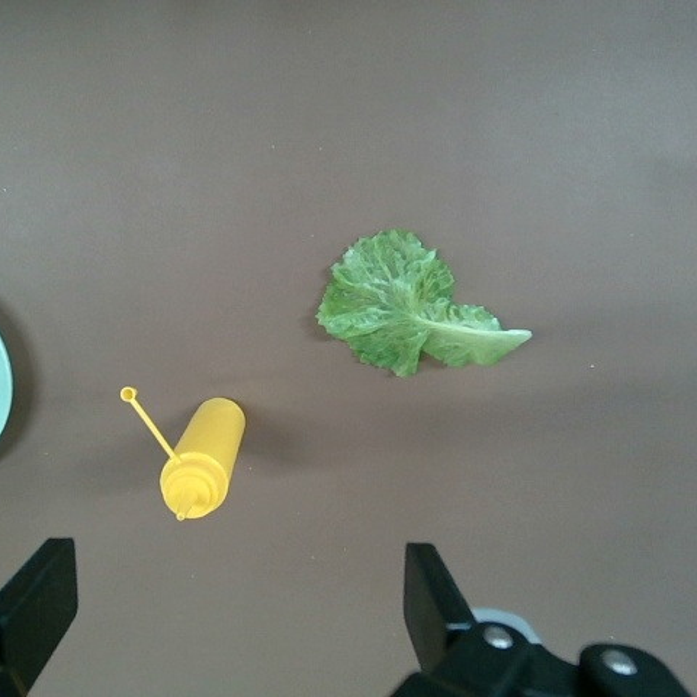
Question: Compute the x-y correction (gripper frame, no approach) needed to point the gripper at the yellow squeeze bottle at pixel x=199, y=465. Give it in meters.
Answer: 0.043 m left / 0.043 m down

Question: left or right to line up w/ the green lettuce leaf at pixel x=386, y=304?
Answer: Right

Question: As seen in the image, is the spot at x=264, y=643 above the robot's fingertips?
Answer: No

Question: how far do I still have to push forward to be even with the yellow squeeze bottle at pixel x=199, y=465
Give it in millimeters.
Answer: 215 mm

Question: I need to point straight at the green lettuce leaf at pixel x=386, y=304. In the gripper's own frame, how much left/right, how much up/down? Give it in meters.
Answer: 0.104 m right / 0.062 m up

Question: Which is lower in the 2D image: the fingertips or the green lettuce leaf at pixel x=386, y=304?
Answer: The fingertips

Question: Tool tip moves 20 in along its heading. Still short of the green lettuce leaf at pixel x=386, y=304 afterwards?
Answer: No

